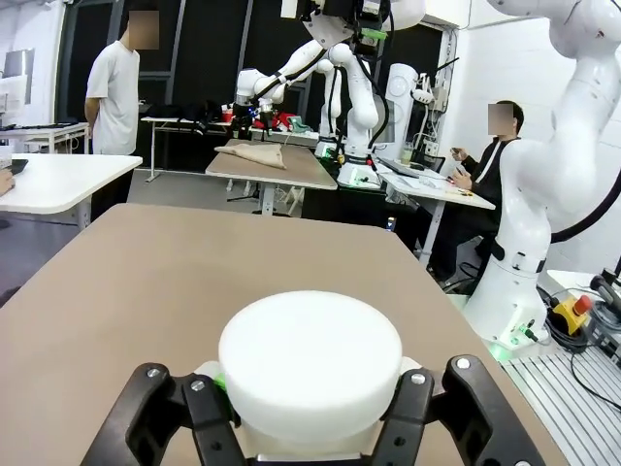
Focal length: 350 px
[request] Which of these two is further from the camera: the surface at <344, 201>, the surface at <102, 288>?
1. the surface at <102, 288>
2. the surface at <344, 201>
[reply] 2. the surface at <344, 201>
[request] Depth to the surface at <482, 25>, please.
1. 264.4 inches
2. 128.3 inches
[reply] 2. 128.3 inches
[request] depth of the cap near <310, 365>
1. 15.3 inches
2. 5.7 inches
3. 3.5 inches
4. 9.4 inches
[reply] 3. 3.5 inches
[request] What is the distance between the surface at <102, 288> and the cap near <310, 365>, measured point to point?
1. 59.7 inches
2. 30.4 inches
3. 15.4 inches
[reply] 3. 15.4 inches
[request] Need depth of the surface at <224, 222> from the camera.
1. 25.6 inches
2. 91.0 inches
3. 48.2 inches
[reply] 1. 25.6 inches
[request] Determine whether the surface at <363, 333> is positioned at a distance of less than 5 inches from the camera.
1. No
2. Yes
[reply] 2. Yes
[request] Guess how far the surface at <60, 176> is from the lens.
1. 46.5 inches
2. 31.6 inches
3. 21.4 inches
4. 68.5 inches
[reply] 2. 31.6 inches
[request] does the surface at <253, 26> exceed 80 inches in distance from the camera
1. No
2. Yes
[reply] 2. Yes
